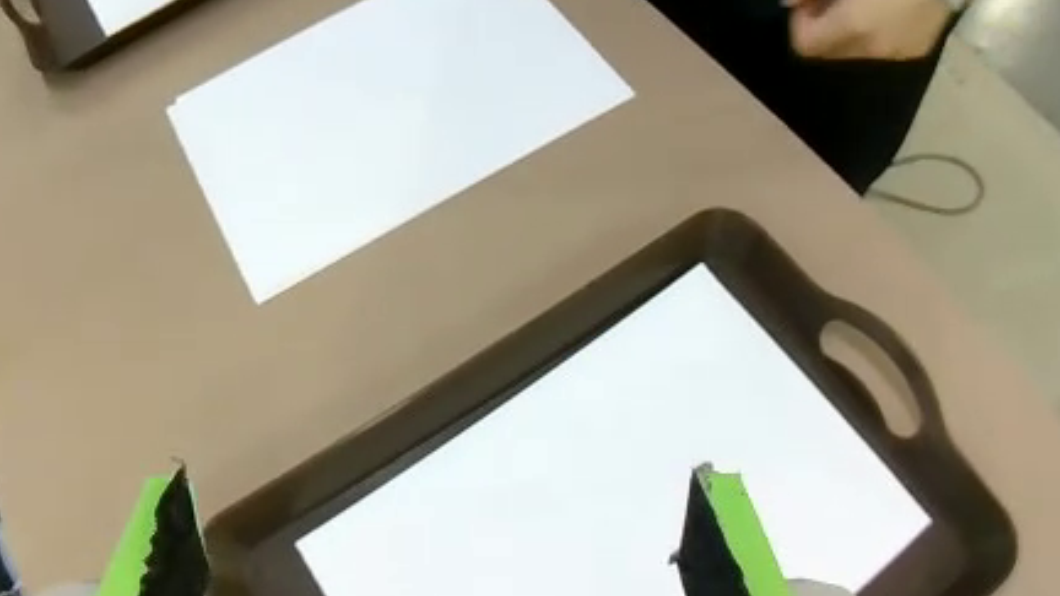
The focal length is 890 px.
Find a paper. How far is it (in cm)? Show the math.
Location: (452, 74)
Endpoints: (212, 205), (557, 13)
Span in pixels = sqrt((557 - 212)**2 + (205 - 13)**2) = 395 px
Actual span ~ 30.0 cm
Depth = focal length * actual span / span in pixels = 890 * 30.0 / 395 = 67.6 cm
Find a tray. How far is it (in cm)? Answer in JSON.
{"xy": [45, 1], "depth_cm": 79.3}
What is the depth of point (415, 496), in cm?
49.3
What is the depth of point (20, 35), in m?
0.78
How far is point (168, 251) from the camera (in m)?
0.62
